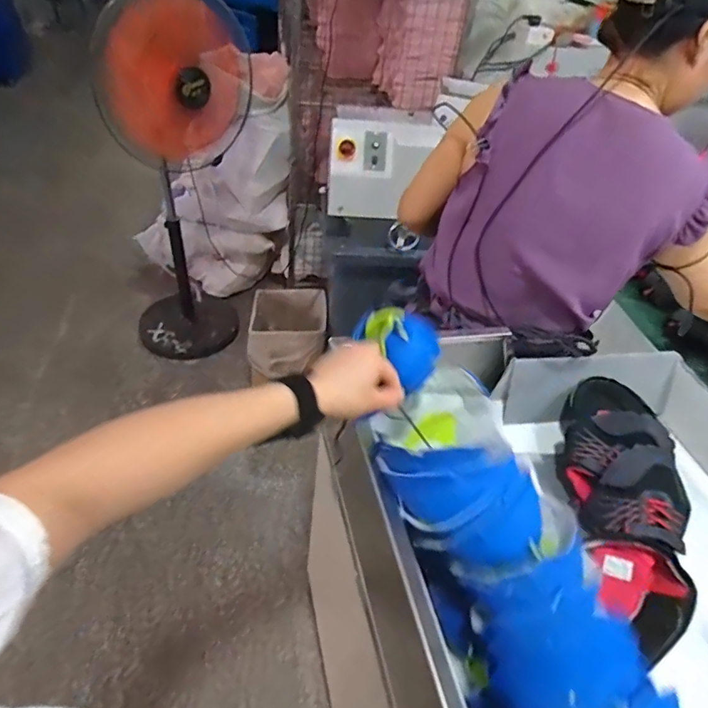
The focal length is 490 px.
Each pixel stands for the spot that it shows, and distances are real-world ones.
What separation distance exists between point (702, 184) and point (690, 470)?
515mm

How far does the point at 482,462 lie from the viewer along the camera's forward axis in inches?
21.19

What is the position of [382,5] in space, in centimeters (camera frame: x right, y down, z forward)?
(10.7, -130.6, 181.5)

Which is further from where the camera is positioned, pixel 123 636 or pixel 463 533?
pixel 123 636

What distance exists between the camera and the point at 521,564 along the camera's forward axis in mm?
537

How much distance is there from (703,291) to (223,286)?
1916 millimetres

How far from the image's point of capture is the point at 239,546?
149.9 centimetres

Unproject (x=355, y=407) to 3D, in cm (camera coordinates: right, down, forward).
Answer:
(0.1, 5.2, 48.0)

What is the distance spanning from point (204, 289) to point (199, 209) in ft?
1.472

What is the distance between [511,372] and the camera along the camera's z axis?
915 millimetres

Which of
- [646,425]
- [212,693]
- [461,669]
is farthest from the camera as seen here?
[212,693]

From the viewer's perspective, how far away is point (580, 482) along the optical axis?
0.823 meters

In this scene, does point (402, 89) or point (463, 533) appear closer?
point (463, 533)

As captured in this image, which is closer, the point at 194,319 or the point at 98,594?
the point at 98,594

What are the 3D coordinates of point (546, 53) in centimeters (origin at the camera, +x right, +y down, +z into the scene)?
(60.5, -94.7, 153.8)

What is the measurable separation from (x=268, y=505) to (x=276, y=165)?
127.5 centimetres

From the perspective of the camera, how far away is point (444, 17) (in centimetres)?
156.6

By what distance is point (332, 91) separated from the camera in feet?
6.070

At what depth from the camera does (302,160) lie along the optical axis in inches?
76.30

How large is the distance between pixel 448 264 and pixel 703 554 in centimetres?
65.2

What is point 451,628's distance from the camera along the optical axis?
1.965 feet

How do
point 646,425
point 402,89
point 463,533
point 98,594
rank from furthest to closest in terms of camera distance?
point 402,89
point 98,594
point 646,425
point 463,533

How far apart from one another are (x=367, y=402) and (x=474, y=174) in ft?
1.801
